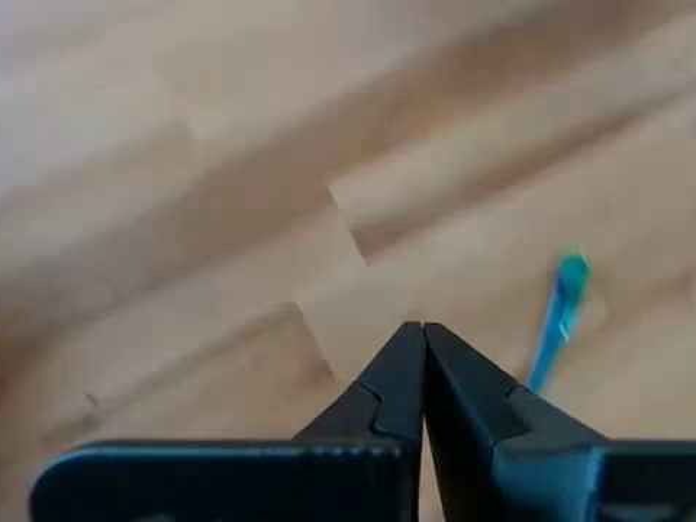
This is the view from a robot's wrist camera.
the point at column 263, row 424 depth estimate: 26.1 centimeters
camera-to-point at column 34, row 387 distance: 24.7 centimeters
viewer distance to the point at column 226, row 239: 25.9 centimeters
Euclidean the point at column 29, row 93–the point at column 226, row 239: 12.2 centimeters
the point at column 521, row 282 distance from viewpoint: 27.0 centimeters
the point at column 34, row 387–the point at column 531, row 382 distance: 26.5 centimeters
